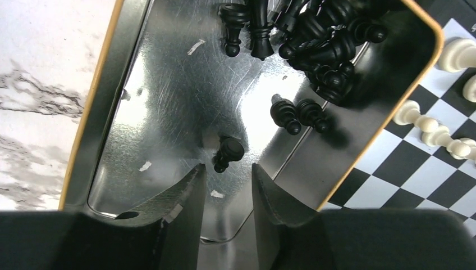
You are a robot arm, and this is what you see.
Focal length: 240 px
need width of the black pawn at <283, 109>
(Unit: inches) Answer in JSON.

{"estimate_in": 0.6}

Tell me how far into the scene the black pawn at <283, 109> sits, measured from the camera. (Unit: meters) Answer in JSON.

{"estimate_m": 0.146}

